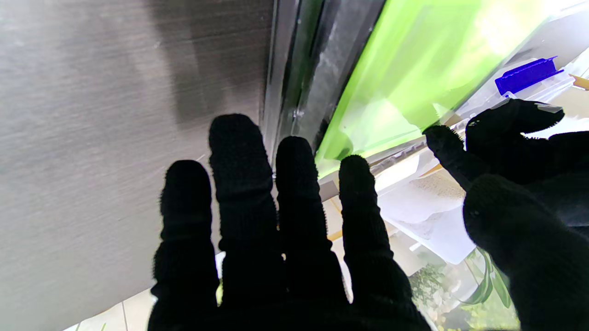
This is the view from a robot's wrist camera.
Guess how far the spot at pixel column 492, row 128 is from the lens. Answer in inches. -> About 6.7 in from the camera.
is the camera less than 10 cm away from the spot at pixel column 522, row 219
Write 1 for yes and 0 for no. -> 1
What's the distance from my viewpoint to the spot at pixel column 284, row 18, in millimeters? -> Its depth is about 109 mm.
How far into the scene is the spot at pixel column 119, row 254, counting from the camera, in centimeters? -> Close to 22.9 cm.
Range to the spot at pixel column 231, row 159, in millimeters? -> Its depth is about 83 mm.
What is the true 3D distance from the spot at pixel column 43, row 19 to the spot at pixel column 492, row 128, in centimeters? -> The distance is about 23.0 cm.
